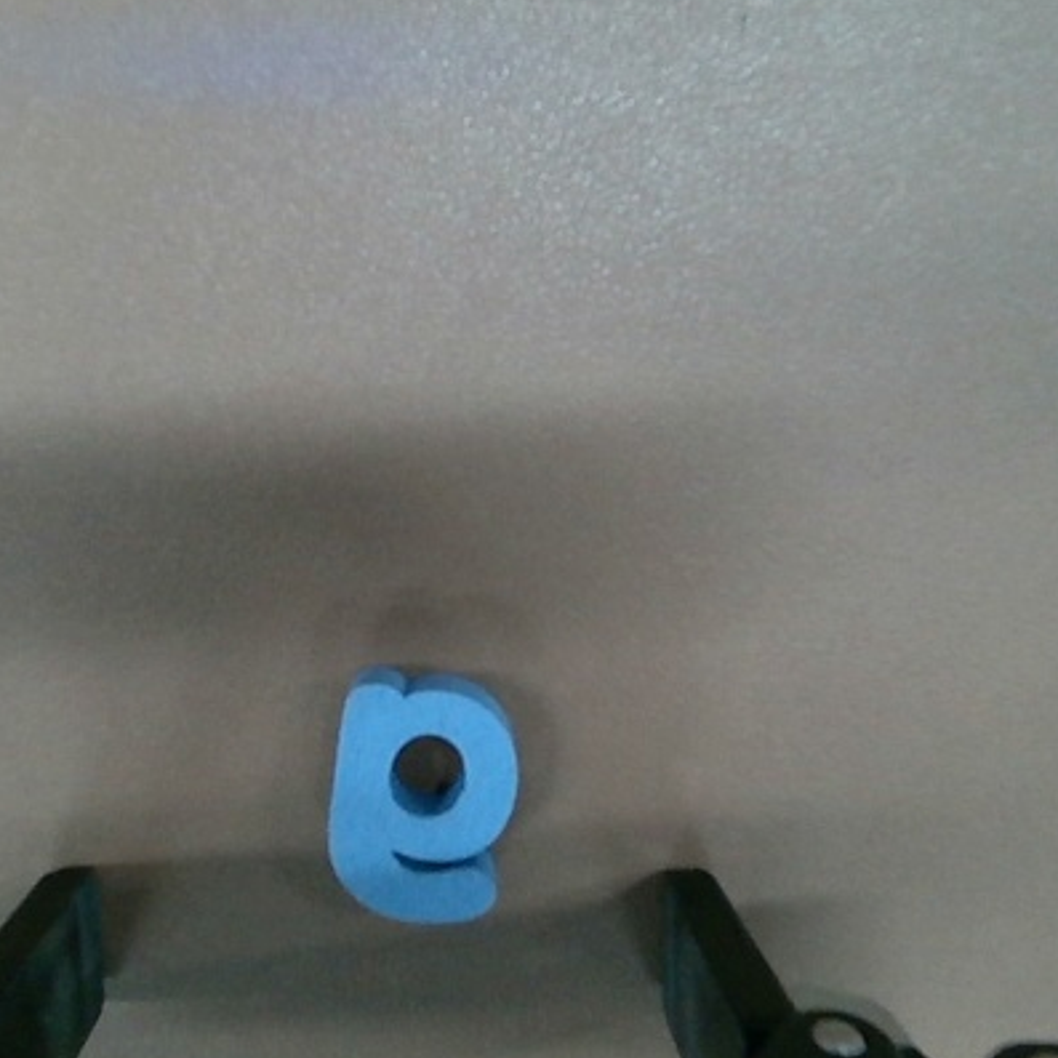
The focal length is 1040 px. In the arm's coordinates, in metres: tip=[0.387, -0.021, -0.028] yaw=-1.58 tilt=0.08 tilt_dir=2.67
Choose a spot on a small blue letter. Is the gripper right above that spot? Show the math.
Small blue letter: pixel (409, 851)
Going straight down, the gripper lands at: (381, 891)
Error right in the picture ~ 0.007 m
Error up in the picture ~ 0.021 m
Picture right, in the arm's axes = (cos(yaw), sin(yaw)) = (cos(-1.58), sin(-1.58)) = (-0.009, -1.000)
Picture up, in the arm's axes = (-sin(yaw), cos(yaw)) = (1.000, -0.009)
Move = error right * picture right + error up * picture up = 0.007 * (-0.009, -1.000) + 0.021 * (1.000, -0.009) = (0.021, -0.007) m
Target = tip + move = (0.387, -0.021) + (0.021, -0.007) = (0.408, -0.028) m
Length of the move = sqrt(0.021**2 + (-0.007)**2) = 0.022 m
Lined up (within 0.02 m)? 0.022 >= 0.02, so no
